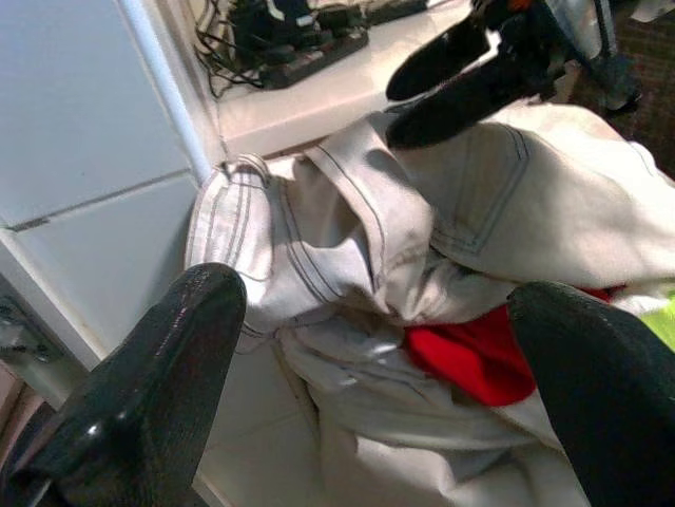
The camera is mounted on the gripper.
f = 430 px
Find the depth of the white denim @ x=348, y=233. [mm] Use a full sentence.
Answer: The white denim @ x=348, y=233 is at a depth of 253 millimeters.
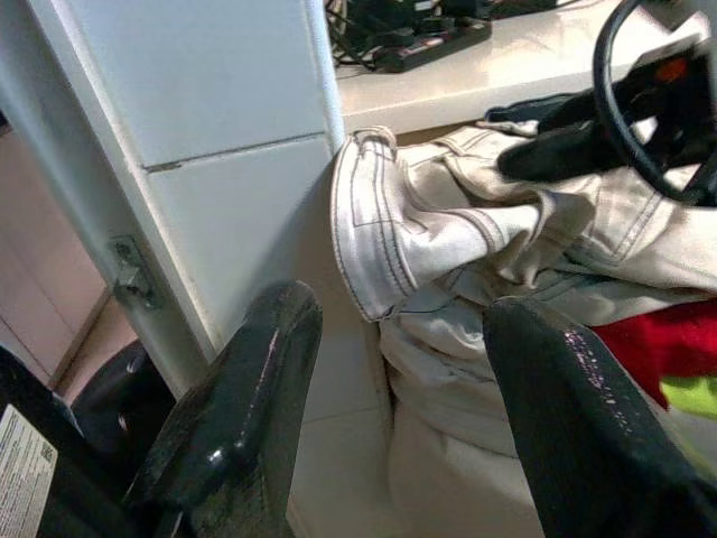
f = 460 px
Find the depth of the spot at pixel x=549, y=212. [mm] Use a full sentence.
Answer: The spot at pixel x=549, y=212 is at a depth of 260 millimeters.
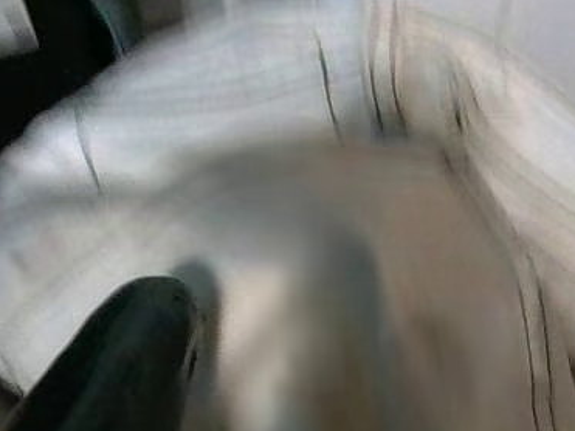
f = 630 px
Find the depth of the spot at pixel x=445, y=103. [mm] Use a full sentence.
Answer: The spot at pixel x=445, y=103 is at a depth of 188 millimeters.
